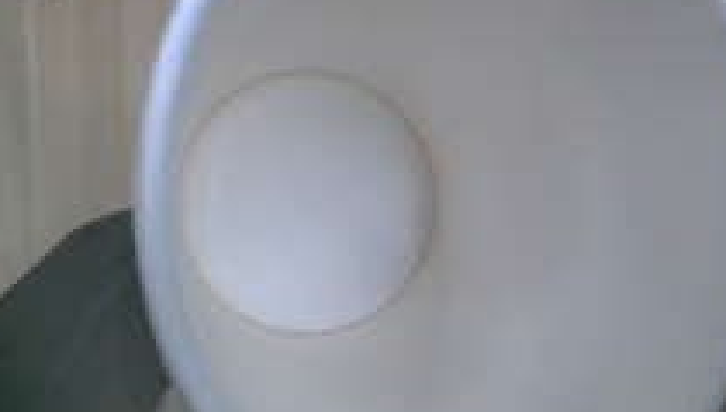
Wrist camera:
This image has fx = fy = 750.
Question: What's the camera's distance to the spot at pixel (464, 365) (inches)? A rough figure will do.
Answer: I'd estimate 5 in.

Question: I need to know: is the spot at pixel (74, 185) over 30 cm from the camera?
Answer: No

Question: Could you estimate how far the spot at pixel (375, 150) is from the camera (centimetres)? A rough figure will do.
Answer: I'd estimate 16 cm.

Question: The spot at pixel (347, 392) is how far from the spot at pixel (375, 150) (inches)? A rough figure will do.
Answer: About 2 in, straight-line.

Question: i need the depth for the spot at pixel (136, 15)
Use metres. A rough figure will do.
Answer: Somewhere near 0.20 m.

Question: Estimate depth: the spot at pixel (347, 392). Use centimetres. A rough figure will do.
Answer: It's roughly 12 cm from the lens.

